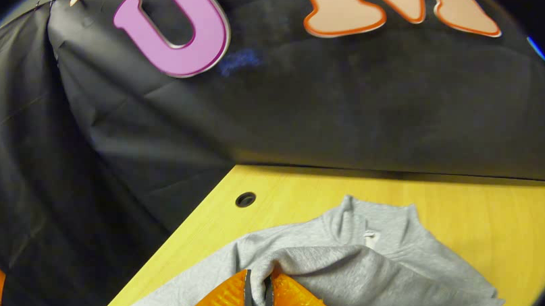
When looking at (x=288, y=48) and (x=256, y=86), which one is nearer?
(x=288, y=48)

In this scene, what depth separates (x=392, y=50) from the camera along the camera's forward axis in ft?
0.883

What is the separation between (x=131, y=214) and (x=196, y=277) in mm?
606

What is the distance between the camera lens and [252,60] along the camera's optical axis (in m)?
0.372

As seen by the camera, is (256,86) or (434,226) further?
(256,86)

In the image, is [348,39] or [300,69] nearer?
[348,39]

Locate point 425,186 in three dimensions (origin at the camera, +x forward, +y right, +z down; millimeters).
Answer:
(369, 324, 66)

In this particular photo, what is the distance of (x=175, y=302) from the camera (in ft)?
0.904

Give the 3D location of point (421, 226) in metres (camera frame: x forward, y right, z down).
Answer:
(0.270, 0.244, 0.122)

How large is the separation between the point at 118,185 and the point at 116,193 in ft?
0.121

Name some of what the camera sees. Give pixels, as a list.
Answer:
- grey zip-neck sweatshirt (399, 276)
- yellow wooden table (473, 201)

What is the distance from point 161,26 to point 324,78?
35.7 cm

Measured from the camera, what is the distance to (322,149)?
1.513 feet

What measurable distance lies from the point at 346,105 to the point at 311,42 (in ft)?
0.457

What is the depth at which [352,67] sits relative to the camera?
31.8 cm

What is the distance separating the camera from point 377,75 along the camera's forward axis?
0.309m

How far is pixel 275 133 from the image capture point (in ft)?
1.573

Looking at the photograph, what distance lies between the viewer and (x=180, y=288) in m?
0.308
